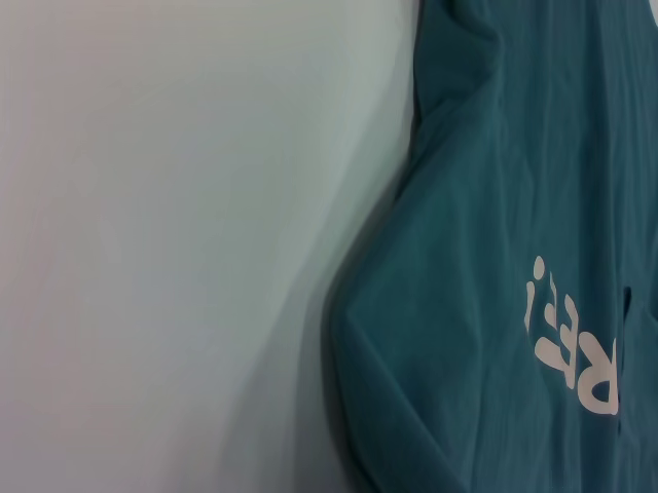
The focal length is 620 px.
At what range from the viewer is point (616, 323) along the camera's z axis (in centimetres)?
42.4

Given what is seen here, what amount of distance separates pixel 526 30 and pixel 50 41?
31.3 centimetres

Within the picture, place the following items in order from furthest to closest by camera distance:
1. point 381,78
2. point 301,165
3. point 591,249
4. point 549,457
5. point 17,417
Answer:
1. point 591,249
2. point 549,457
3. point 381,78
4. point 301,165
5. point 17,417

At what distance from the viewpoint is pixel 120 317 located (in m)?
0.142

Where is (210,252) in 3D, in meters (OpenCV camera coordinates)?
(-0.030, 0.000, 0.165)

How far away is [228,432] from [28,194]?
0.256 ft

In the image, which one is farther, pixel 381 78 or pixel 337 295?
pixel 381 78

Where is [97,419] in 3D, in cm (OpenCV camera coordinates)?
(-4.8, 3.6, 13.6)

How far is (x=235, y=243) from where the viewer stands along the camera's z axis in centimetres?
17.2

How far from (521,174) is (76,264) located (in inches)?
9.55

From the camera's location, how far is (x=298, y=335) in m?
0.190

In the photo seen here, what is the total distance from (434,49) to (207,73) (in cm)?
13.5

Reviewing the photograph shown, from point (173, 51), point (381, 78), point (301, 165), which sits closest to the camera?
point (173, 51)

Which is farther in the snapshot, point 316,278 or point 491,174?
point 491,174

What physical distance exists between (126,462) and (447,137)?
174mm

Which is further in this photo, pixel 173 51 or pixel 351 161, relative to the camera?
pixel 351 161

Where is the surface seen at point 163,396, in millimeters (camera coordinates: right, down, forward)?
(-38, 35, 150)

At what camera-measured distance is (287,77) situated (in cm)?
19.6

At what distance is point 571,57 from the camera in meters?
0.444

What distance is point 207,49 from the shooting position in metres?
0.171

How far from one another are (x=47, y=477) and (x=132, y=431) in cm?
2.0

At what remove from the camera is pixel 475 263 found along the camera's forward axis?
0.862 ft

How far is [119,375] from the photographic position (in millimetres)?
141
